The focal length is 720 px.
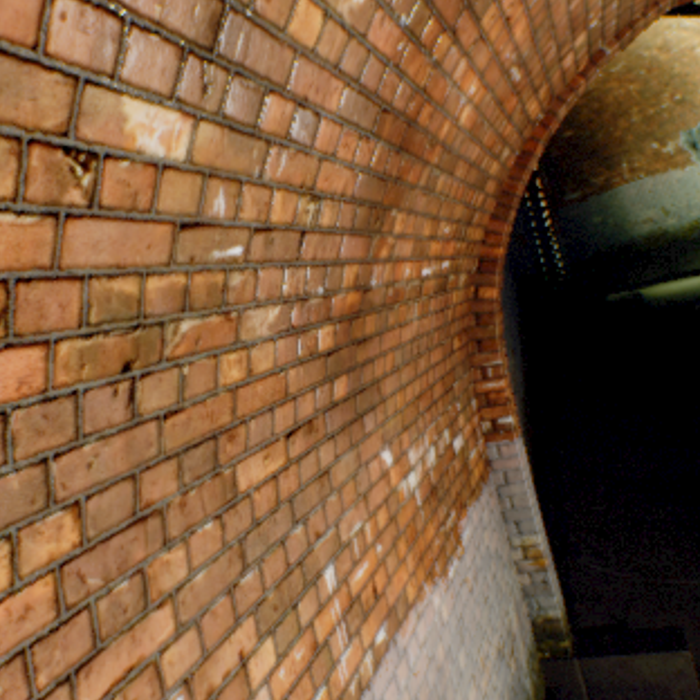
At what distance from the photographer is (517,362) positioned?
7677 mm

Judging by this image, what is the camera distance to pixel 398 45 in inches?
79.1

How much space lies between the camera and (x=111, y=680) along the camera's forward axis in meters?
1.21

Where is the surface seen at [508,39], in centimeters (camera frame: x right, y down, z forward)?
(60, -119, 293)

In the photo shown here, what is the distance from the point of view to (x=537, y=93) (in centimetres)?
404

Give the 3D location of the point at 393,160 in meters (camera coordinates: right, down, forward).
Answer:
(0.13, -0.61, 2.42)

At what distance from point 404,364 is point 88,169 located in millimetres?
2324

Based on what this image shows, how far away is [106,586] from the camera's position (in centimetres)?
122

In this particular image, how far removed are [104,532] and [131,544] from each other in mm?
86

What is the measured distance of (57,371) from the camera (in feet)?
3.51

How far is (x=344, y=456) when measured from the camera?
8.00 feet

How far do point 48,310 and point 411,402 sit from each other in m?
2.45

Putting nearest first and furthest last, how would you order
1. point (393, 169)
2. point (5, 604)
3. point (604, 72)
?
point (5, 604) → point (393, 169) → point (604, 72)

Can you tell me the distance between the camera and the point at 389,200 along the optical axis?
8.34 feet

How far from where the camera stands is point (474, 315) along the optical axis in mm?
4909

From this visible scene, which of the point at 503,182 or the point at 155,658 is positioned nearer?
the point at 155,658

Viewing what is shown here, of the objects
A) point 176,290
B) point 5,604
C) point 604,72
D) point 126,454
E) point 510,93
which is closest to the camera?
point 5,604

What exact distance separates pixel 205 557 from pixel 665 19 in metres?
14.5

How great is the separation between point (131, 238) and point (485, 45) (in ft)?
6.51

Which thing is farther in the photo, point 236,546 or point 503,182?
point 503,182

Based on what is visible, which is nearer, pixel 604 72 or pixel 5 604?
pixel 5 604

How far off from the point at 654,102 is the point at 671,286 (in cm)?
481

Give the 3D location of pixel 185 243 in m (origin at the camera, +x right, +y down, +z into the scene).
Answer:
(-0.32, -0.20, 1.35)
